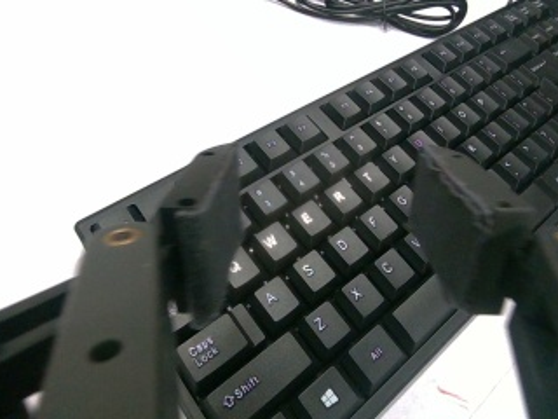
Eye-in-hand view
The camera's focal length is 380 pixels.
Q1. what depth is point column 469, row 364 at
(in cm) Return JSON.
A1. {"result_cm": 15.6}

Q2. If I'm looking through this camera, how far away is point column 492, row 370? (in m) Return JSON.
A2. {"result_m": 0.156}

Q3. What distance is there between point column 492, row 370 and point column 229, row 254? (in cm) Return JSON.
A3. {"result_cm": 13.2}

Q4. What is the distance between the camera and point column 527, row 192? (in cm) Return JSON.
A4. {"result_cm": 18.2}

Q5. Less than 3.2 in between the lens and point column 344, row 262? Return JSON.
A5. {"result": false}

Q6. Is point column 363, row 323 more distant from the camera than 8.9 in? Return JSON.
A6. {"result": false}

